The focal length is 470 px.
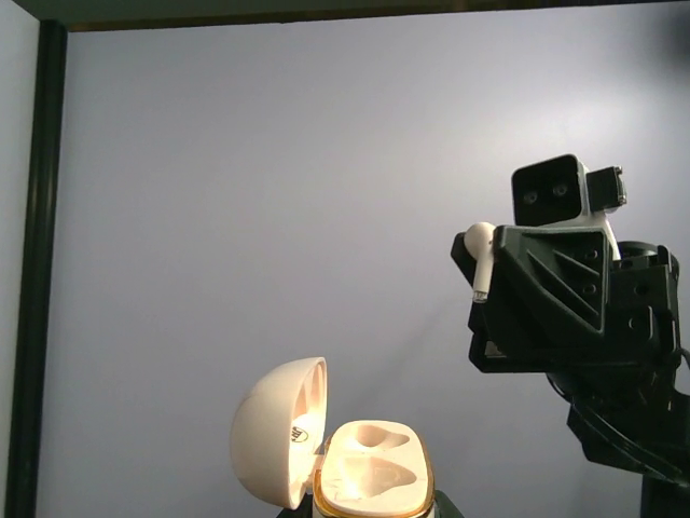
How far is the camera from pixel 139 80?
78.5 cm

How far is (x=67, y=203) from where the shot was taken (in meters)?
0.78

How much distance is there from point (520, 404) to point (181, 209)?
1.918 feet

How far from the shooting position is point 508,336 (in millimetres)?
220

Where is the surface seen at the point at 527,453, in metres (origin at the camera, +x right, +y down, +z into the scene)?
(0.255, 0.272, 0.637)

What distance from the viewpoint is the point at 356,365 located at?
68.5 centimetres

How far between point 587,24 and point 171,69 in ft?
2.14

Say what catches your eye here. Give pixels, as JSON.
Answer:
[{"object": "case", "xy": [375, 474]}, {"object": "lid", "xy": [276, 430]}]

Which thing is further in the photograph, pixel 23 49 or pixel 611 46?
pixel 23 49

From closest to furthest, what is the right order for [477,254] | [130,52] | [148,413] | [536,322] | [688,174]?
[477,254] < [536,322] < [688,174] < [148,413] < [130,52]

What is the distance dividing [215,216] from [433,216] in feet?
1.10

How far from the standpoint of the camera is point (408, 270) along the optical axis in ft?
2.25

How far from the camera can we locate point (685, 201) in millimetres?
634

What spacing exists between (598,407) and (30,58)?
917 millimetres

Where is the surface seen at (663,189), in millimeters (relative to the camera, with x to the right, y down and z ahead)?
(454, -99, 640)

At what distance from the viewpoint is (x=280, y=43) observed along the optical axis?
757 millimetres

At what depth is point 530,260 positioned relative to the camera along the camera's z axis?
195mm
